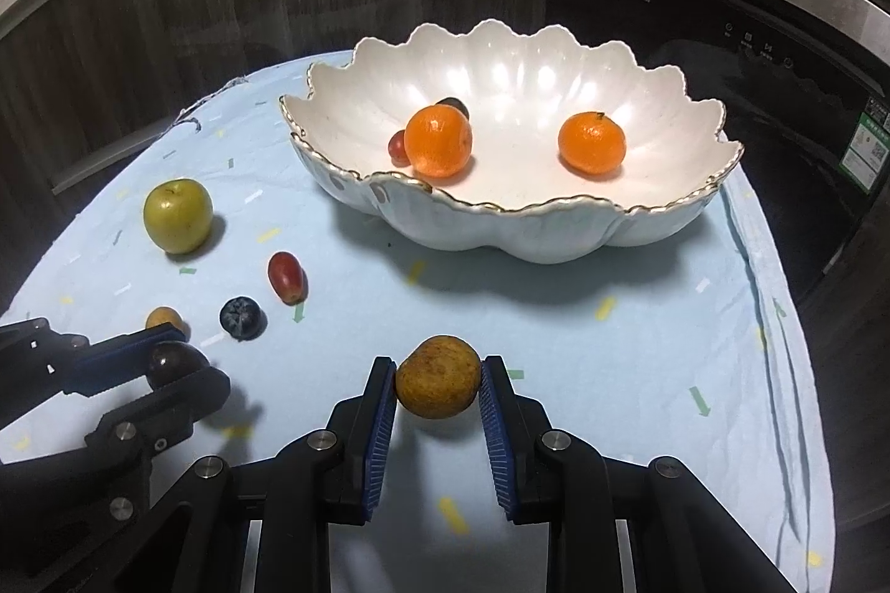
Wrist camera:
With focus locked on the blueberry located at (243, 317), does the brownish fruit located at (436, 381) sit in front of the focus or behind the focus?

in front of the focus

If a cloth were dragged sideways across the view toward the right, which would be the final one it met, the blueberry or the brownish fruit located at (436, 381)?

the brownish fruit

To move the blueberry away from the middle of the image, do I slide it right or left?

left

Starting at the camera, which would the arm touch after the longer straight move, the blueberry or the brownish fruit located at (436, 381)?

the blueberry

